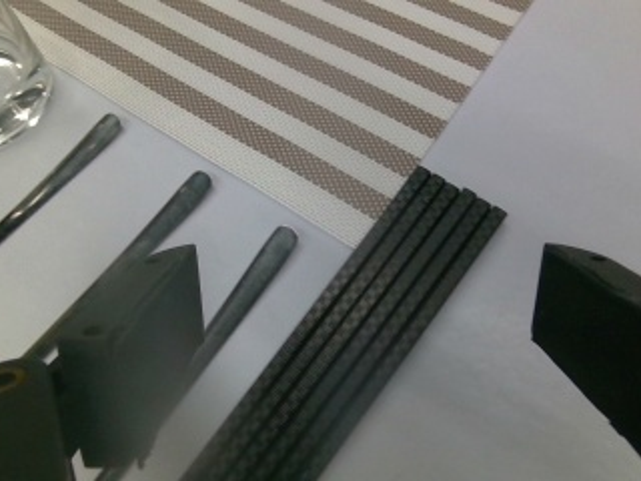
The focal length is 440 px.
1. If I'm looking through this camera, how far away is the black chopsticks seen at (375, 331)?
145 millimetres
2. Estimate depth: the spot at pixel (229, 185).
175 millimetres
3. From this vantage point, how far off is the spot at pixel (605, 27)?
203 millimetres
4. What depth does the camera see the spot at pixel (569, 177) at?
170 millimetres
